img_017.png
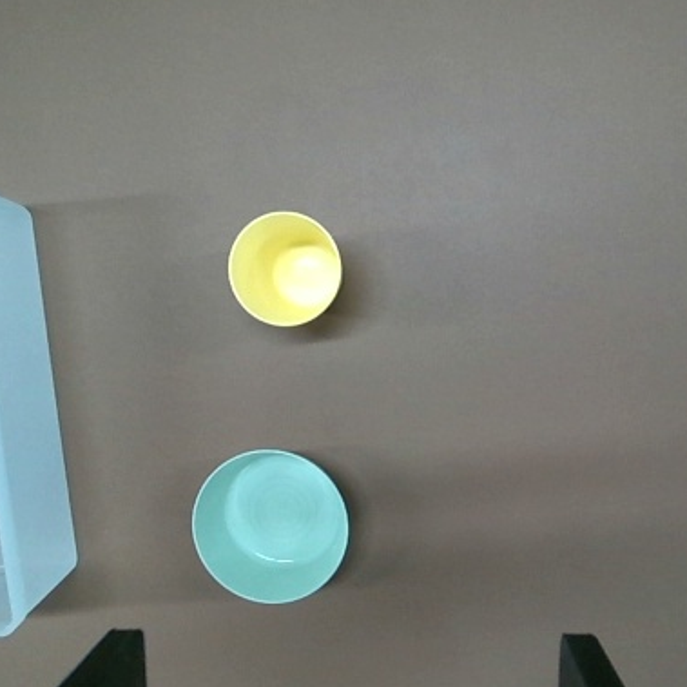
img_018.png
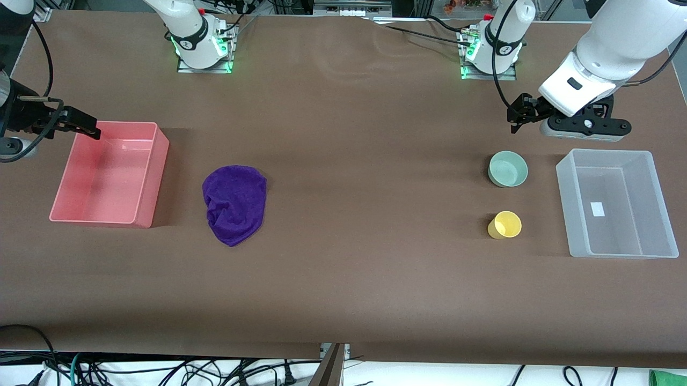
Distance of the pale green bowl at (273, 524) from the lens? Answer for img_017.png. The depth is 0.576 m.
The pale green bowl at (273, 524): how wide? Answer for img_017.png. Just about 0.122 m.
